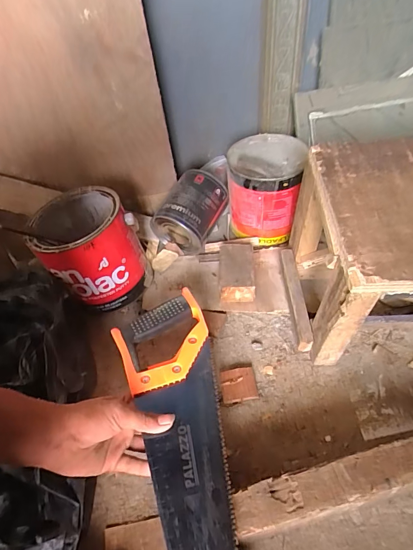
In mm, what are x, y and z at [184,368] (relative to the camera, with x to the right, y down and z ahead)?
(-27, 112, 422)

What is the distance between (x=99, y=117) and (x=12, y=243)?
0.297 m

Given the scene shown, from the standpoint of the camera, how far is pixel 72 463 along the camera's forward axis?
1.132 feet

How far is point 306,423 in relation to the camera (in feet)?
1.497

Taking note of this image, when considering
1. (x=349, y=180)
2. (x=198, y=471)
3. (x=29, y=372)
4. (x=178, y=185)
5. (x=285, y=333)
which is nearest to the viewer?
(x=198, y=471)

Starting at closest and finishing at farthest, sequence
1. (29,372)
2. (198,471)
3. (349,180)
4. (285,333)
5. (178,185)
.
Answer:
1. (198,471)
2. (349,180)
3. (29,372)
4. (285,333)
5. (178,185)

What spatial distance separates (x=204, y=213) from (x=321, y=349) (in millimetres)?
325

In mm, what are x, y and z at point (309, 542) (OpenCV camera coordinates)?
(108, 281, 369)

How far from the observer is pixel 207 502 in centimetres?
33.5

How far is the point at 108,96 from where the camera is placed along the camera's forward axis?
60.6cm

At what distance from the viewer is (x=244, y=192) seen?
0.635 m

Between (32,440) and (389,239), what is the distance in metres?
0.402

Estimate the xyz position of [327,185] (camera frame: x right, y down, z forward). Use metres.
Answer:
(0.142, -0.105, 0.413)

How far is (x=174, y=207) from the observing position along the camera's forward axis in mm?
625

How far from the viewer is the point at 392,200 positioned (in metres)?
0.394

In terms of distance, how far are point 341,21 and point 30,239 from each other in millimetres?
674

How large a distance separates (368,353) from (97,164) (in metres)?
0.567

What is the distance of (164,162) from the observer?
655 millimetres

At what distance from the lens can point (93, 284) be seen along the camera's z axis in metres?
0.543

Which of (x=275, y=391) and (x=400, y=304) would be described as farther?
(x=400, y=304)

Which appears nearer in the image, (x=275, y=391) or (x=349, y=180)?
(x=349, y=180)

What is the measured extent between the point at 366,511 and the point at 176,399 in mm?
239

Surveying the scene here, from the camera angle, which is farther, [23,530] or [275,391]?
[275,391]
